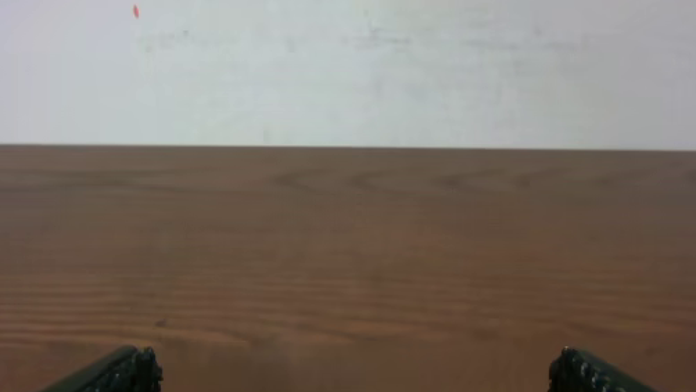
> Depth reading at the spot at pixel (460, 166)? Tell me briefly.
The distance from the camera to the spot at pixel (460, 166) is 0.582 meters.
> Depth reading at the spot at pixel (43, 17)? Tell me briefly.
The distance from the camera to the spot at pixel (43, 17) is 0.525 meters.
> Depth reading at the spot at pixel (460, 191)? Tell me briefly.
The distance from the camera to the spot at pixel (460, 191) is 0.521 meters.
